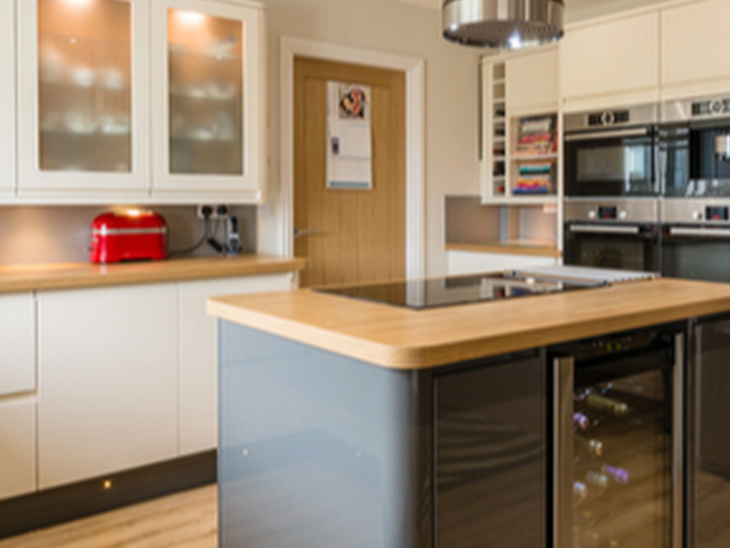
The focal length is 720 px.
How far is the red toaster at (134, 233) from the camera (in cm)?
310.4
